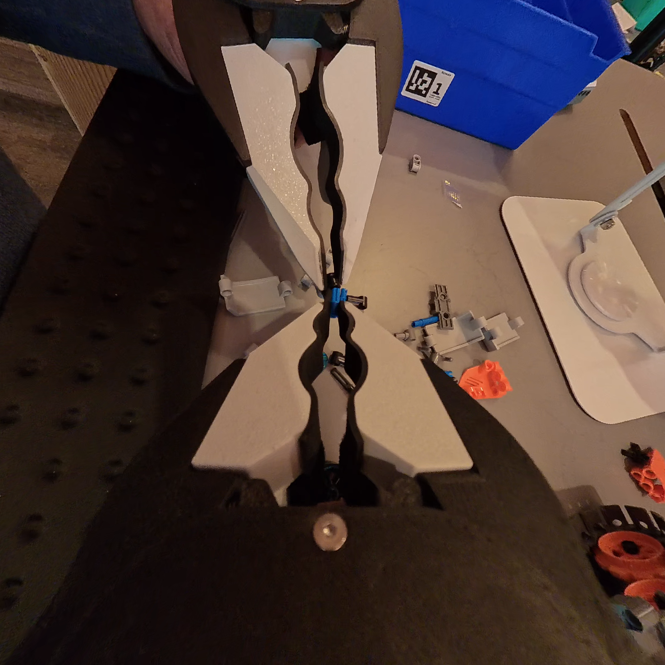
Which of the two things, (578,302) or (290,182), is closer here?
(290,182)

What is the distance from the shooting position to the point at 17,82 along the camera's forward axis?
1.396m

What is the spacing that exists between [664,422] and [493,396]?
0.176 meters

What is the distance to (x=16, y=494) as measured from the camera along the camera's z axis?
0.122m

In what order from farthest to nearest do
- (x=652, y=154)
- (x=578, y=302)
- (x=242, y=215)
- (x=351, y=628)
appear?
(x=652, y=154), (x=578, y=302), (x=242, y=215), (x=351, y=628)

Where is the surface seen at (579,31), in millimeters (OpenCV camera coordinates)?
(189, -232, 221)

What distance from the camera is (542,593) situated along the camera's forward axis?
0.141 ft

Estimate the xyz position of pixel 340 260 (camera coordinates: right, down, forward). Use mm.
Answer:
(4, -37, 148)

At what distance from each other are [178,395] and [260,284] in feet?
0.285

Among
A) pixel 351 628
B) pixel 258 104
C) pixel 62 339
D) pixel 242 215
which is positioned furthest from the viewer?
pixel 242 215

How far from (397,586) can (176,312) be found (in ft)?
0.527

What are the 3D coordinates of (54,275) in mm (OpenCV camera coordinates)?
(-146, -30, 152)

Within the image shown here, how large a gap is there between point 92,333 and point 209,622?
0.511ft

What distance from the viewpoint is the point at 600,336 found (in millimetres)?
262

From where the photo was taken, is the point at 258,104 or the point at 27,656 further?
the point at 258,104

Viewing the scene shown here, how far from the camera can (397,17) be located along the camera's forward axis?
0.402 ft

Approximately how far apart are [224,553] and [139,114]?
267 millimetres

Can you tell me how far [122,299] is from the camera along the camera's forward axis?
157mm

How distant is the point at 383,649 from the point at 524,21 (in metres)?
0.363

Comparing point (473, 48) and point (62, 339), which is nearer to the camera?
point (62, 339)

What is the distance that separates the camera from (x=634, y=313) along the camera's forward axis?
0.273 metres

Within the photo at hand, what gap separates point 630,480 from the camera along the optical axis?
22.4 centimetres

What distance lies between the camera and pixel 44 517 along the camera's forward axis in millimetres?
121
